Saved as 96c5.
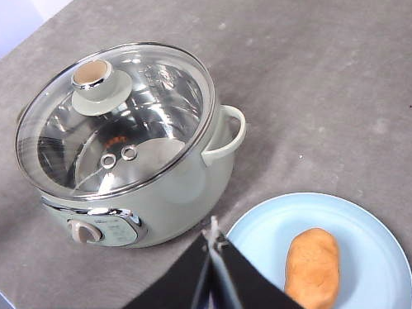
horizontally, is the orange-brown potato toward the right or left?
right
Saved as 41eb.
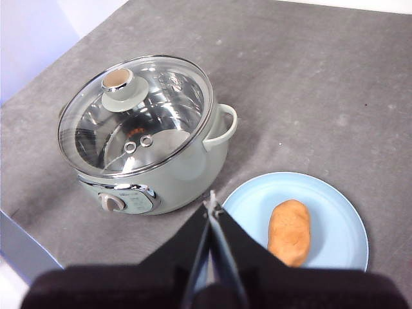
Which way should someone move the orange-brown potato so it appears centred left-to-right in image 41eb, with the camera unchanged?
left
